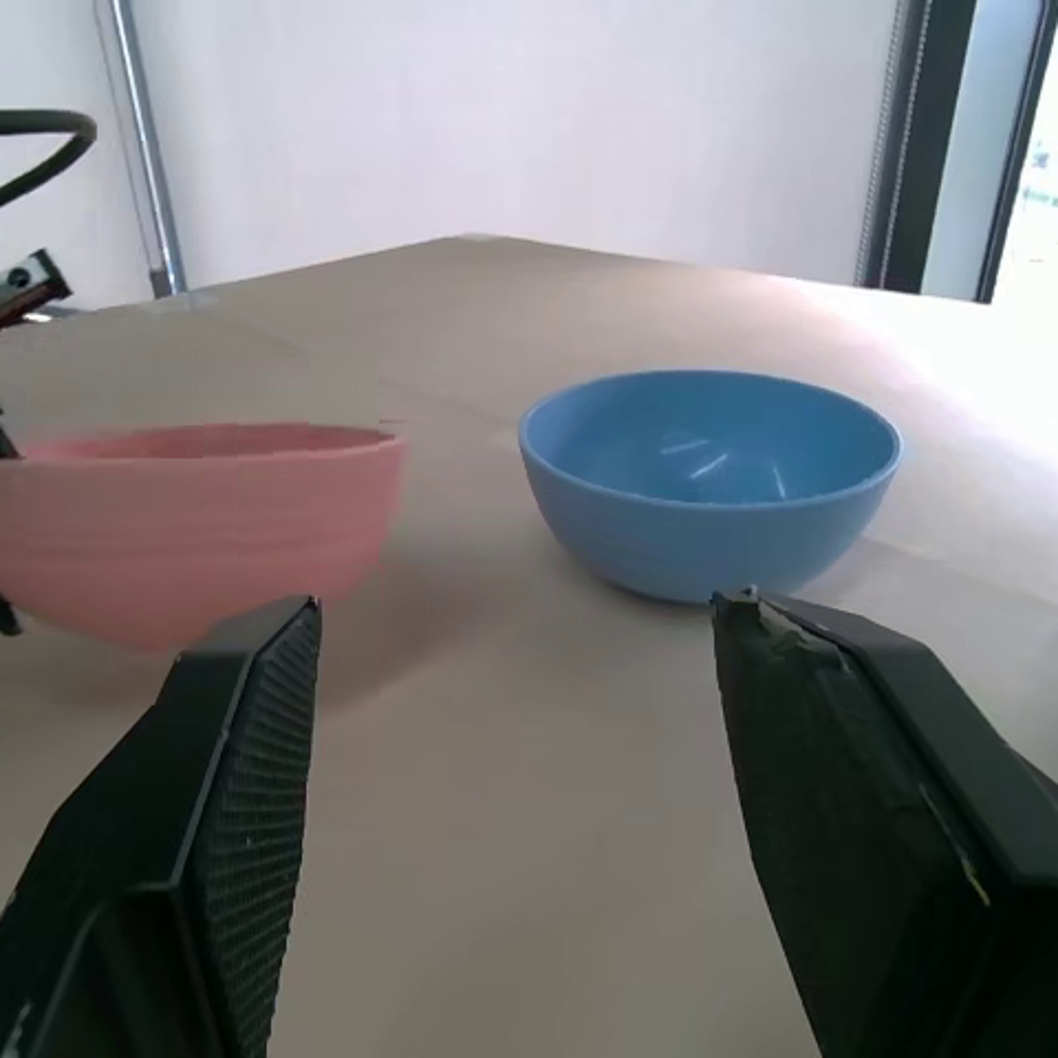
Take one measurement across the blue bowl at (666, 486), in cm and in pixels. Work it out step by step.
True span ≈ 11.1 cm
Edges: (532, 486), (887, 486)
Span in pixels = 887 - 532 = 355 px
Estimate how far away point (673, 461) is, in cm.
36.3
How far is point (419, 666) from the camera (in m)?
0.288
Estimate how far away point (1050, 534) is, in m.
0.337
